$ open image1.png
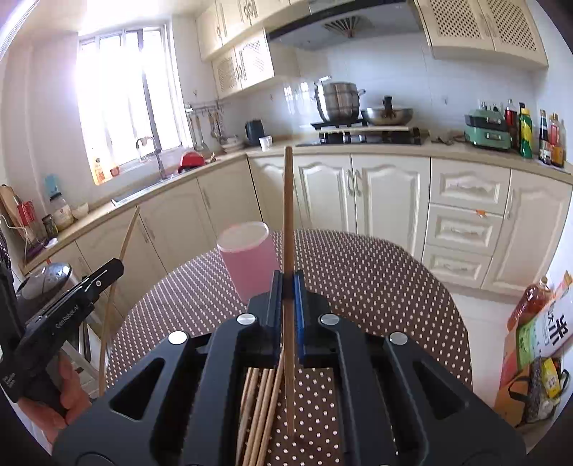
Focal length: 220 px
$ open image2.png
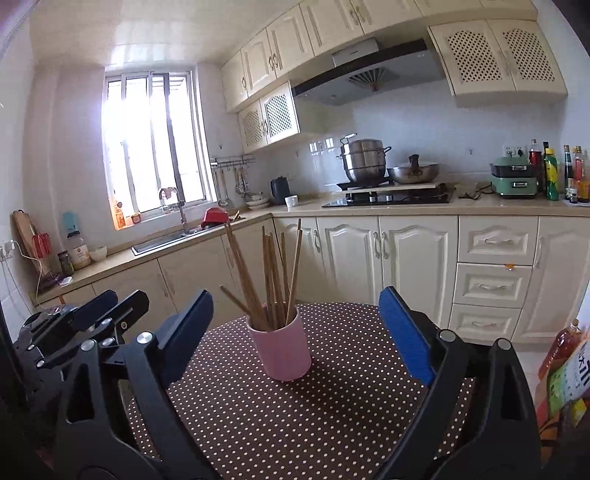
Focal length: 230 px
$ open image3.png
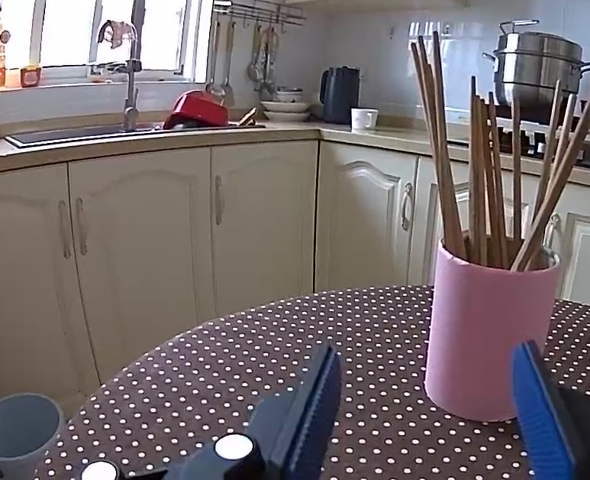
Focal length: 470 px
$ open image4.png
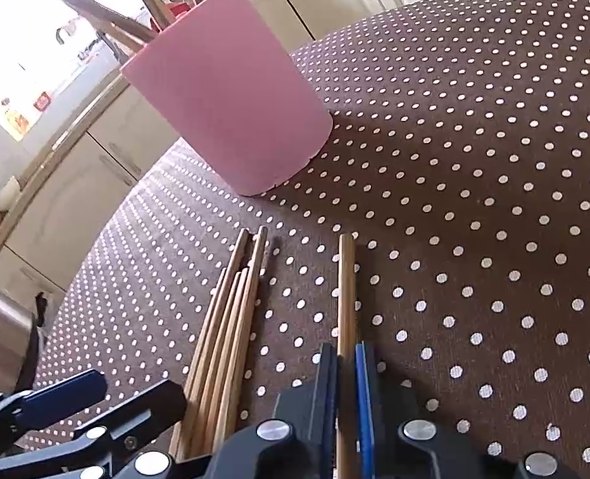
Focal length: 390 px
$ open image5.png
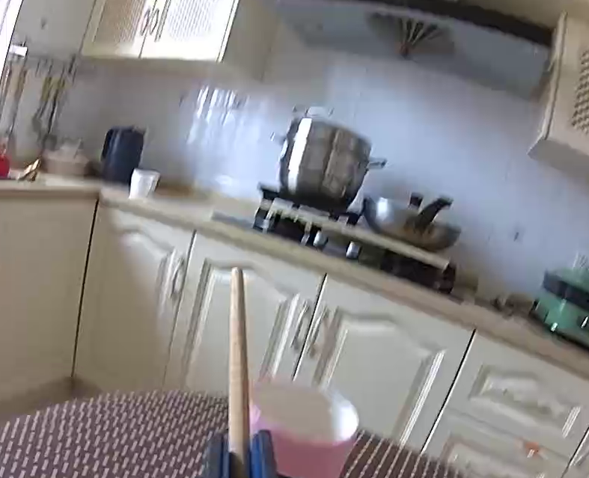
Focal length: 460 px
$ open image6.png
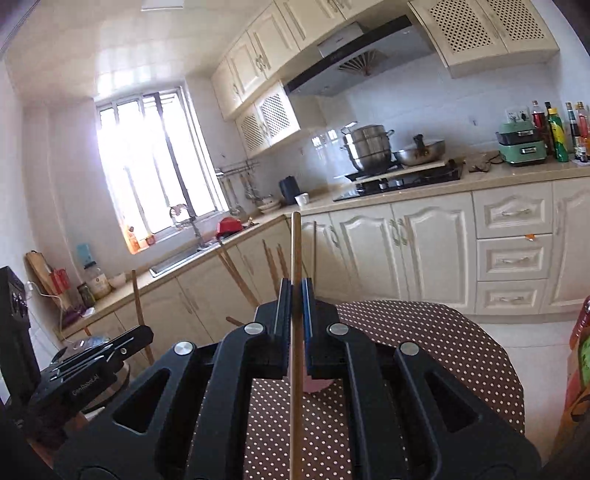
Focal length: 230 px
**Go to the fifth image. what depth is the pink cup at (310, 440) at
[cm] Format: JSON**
{"answer_cm": 25.7}

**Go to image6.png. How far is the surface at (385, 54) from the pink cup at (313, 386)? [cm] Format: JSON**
{"answer_cm": 145.6}

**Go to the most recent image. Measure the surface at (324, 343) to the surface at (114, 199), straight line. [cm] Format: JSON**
{"answer_cm": 192.5}

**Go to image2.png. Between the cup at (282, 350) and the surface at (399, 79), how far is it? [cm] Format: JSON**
{"answer_cm": 156.0}

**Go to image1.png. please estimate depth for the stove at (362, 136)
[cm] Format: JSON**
{"answer_cm": 109.7}

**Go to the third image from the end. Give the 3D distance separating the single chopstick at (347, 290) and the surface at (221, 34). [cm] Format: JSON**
{"answer_cm": 13.7}

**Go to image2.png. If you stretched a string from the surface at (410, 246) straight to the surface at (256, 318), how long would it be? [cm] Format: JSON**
{"answer_cm": 91.7}

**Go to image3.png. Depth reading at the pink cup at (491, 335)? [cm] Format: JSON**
{"answer_cm": 26.0}

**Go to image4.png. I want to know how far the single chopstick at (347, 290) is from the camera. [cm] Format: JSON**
{"answer_cm": 14.2}

